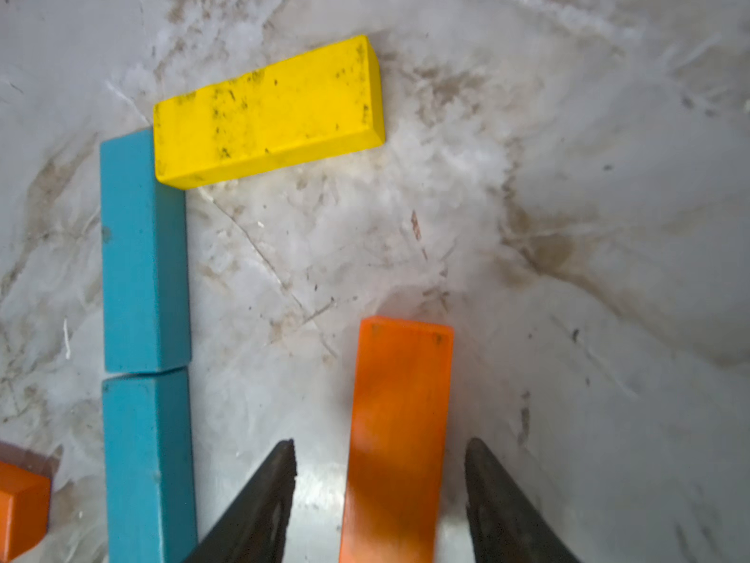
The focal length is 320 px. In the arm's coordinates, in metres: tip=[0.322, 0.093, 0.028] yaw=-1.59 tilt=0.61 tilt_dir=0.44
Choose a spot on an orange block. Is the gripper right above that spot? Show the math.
Orange block: at (402, 393)
Spot straight below the gripper: (383, 458)
Gap right in the picture: about 0.006 m
Gap up in the picture: about 0.018 m
Picture right, in the arm's axes = (cos(yaw), sin(yaw)) = (cos(-1.59), sin(-1.59)) = (-0.019, -1.000)
Picture up, in the arm's axes = (-sin(yaw), cos(yaw)) = (1.000, -0.019)
Move = gap right * picture right + gap up * picture up = 0.006 * (-0.019, -1.000) + 0.018 * (1.000, -0.019) = (0.018, -0.006) m
New position = tip + move = (0.322, 0.093) + (0.018, -0.006) = (0.340, 0.087) m
Distance to move = sqrt(0.018^2 + (-0.006)^2) = 0.019 m
Lined up (within 0.02 m)? 0.019 < 0.02, so yes
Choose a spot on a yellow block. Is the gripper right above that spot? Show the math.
Yellow block: at (297, 113)
Spot straight below the gripper: (383, 458)
Gap right in the picture: about -0.029 m
Gap up in the picture: about 0.101 m
Picture right, in the arm's axes = (cos(yaw), sin(yaw)) = (cos(-1.59), sin(-1.59)) = (-0.019, -1.000)
Picture up, in the arm's axes = (-sin(yaw), cos(yaw)) = (1.000, -0.019)
Move = gap right * picture right + gap up * picture up = -0.029 * (-0.019, -1.000) + 0.101 * (1.000, -0.019) = (0.102, 0.027) m
New position = tip + move = (0.322, 0.093) + (0.102, 0.027) = (0.424, 0.120) m
Distance to move = sqrt(0.102^2 + 0.027^2) = 0.106 m
Lined up (within 0.02 m)? 0.106 >= 0.02, so no
